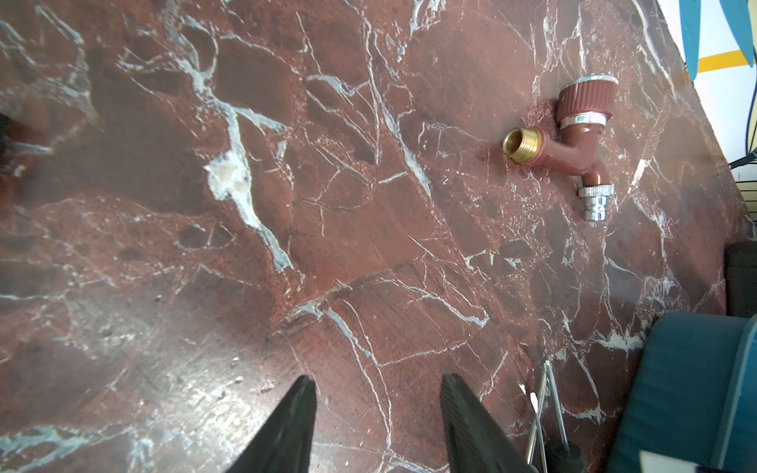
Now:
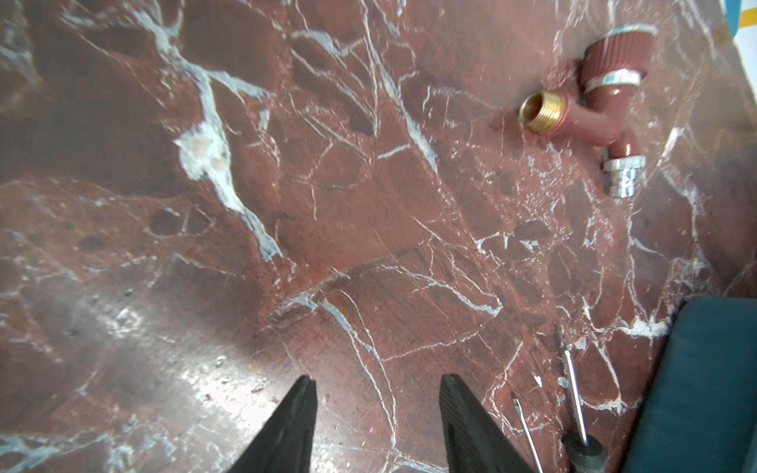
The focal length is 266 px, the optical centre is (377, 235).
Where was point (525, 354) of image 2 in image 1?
[510, 363]
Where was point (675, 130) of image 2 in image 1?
[643, 162]
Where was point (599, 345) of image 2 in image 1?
[578, 356]
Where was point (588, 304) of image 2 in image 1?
[568, 317]
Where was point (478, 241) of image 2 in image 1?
[467, 258]
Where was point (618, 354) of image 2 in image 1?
[596, 365]
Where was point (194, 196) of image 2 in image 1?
[218, 214]
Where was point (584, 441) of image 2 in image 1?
[566, 447]
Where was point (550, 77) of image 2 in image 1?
[530, 115]
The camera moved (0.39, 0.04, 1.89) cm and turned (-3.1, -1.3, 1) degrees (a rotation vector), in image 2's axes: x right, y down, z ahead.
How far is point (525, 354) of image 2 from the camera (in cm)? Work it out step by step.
Match in image 1: (510, 363)
Lens distortion: small, but non-square pixels can throw off triangulation
Estimated depth ≈ 19.1 cm
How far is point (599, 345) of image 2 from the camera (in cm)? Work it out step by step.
Match in image 1: (578, 356)
Lens distortion: small, but non-square pixels can throw off triangulation
Estimated depth ≈ 21.8 cm
